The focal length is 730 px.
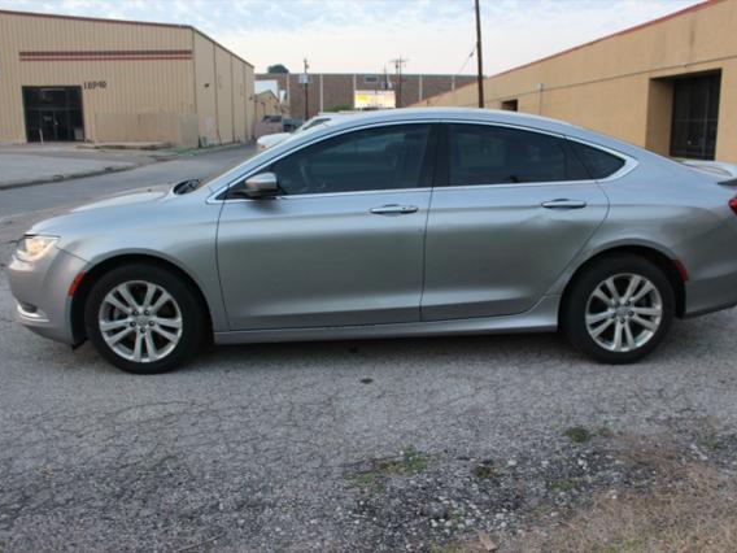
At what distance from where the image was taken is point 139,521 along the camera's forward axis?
3.04 metres

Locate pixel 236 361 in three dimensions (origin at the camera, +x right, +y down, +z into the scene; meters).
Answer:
(-0.90, 0.58, 4.97)

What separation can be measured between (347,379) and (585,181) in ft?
6.69

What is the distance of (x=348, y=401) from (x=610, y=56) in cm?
2594

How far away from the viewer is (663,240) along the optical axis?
4683 millimetres

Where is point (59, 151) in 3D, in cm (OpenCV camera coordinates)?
(-1568, -635, 3719)

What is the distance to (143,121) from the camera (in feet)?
140

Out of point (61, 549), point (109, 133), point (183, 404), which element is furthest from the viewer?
point (109, 133)

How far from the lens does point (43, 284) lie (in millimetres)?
4643

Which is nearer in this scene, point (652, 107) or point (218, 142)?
point (652, 107)

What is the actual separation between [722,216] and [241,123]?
62.6 metres

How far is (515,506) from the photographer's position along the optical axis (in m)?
3.08

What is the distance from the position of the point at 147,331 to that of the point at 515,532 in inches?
109

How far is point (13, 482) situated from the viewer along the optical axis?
3.36 metres

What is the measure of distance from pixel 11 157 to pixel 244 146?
84.4 ft

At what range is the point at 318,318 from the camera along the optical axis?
469 centimetres

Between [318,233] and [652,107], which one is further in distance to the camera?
[652,107]

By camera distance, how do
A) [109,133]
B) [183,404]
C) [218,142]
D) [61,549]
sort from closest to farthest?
[61,549]
[183,404]
[109,133]
[218,142]

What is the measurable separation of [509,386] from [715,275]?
162 centimetres

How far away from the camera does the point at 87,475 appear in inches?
134

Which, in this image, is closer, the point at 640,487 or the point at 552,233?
the point at 640,487

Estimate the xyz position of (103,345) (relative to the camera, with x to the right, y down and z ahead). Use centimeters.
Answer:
(-169, 44, 468)

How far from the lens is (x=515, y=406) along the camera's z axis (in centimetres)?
414
